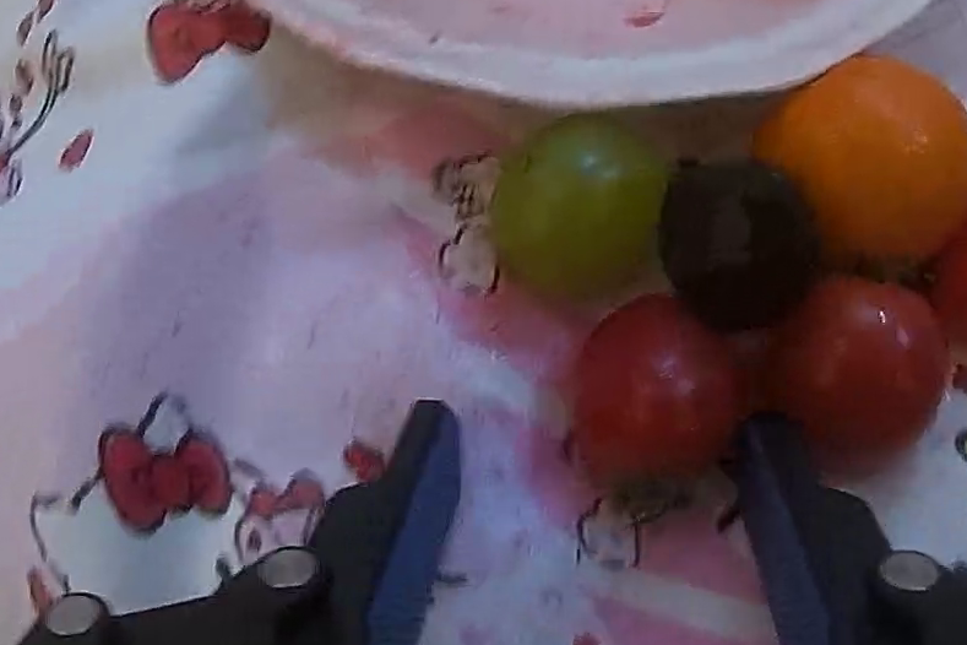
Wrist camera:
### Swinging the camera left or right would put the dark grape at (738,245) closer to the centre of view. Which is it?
Right.

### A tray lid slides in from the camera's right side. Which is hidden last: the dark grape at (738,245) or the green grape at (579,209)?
The green grape.

